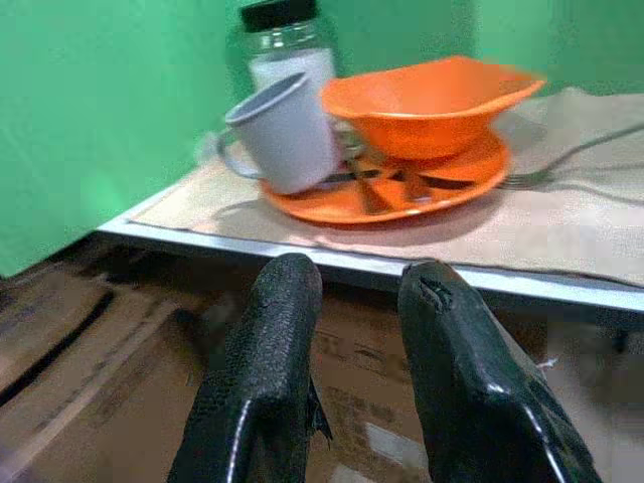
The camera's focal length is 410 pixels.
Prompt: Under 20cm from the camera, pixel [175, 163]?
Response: No.

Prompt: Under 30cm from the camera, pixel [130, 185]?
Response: No.

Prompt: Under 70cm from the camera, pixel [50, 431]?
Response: Yes.

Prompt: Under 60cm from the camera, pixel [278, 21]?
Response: Yes.

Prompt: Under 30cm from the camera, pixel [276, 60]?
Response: No.

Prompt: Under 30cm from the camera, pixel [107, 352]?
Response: No.

